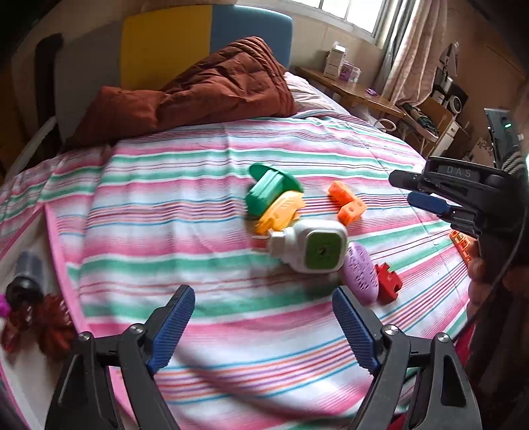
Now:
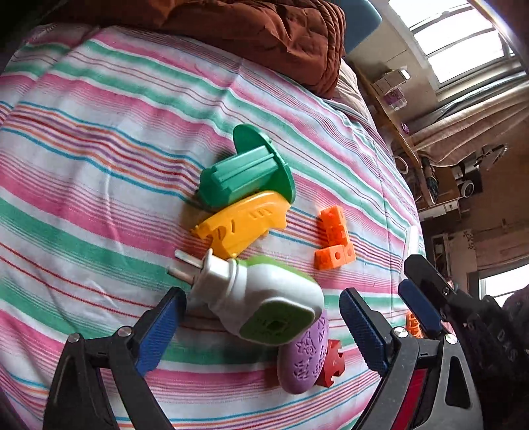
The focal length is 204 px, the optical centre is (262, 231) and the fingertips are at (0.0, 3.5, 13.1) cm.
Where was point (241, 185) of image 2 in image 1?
[269, 194]
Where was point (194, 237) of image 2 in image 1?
[258, 235]
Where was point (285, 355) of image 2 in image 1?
[345, 278]
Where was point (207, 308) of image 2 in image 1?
[281, 262]
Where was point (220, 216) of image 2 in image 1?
[266, 214]
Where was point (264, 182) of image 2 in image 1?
[280, 188]
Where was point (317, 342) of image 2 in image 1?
[361, 261]
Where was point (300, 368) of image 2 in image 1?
[359, 282]
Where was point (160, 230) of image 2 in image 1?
[237, 237]
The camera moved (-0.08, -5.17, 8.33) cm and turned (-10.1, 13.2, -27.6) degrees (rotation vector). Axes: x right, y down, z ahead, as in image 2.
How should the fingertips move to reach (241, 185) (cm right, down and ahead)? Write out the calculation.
Same point in image 1: (269, 194)
Lens distortion: small
With the camera's turn undone = (269, 194) rotated by (10.1, -13.2, 27.6) degrees = (249, 153)
Disparity in y = 153 - 185 = -32 px
Pixels from centre = 153 - 231 = -78 px
Depth = (focal length × move down - pixels from centre × move ahead) / disparity = (204 × (-5.17) - (-78) × 8.33) / (-32) = (-1054.68 - (-649.74)) / (-32) = -404.94 / (-32) = 12.7 cm
Right of the camera = (x - centre x) × depth / focal length = (241 - 262) × 12.7 / 204 = -1.3 cm
Down from the camera = (y - centre y) × depth / focal length = (185 - 231) × 12.7 / 204 = -2.9 cm
Offset = (right, down, depth) - fingertips = (-1.3, -2.9, 12.7) - (0.0, 3.5, 13.1) = (-1.3, -6.4, -0.4) cm
Between the fingers? no
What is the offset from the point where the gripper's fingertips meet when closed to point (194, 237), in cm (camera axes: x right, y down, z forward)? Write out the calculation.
Same point in image 1: (258, 235)
Lens distortion: small
With the camera's turn undone = (258, 235) rotated by (10.1, -13.2, 27.6) degrees = (219, 186)
Disparity in y = 186 - 237 = -51 px
Pixels from centre = 186 - 231 = -45 px
Depth = (focal length × move down - pixels from centre × move ahead) / disparity = (204 × (-5.17) - (-45) × 8.33) / (-51) = (-1054.68 - (-374.85)) / (-51) = -679.83 / (-51) = 13.3 cm
Right of the camera ≈ -4.6 cm
Down from the camera ≈ 0.5 cm
Offset = (right, down, depth) - fingertips = (-4.6, 0.5, 13.3) - (0.0, 3.5, 13.1) = (-4.6, -3.0, 0.2) cm
Between the fingers? no
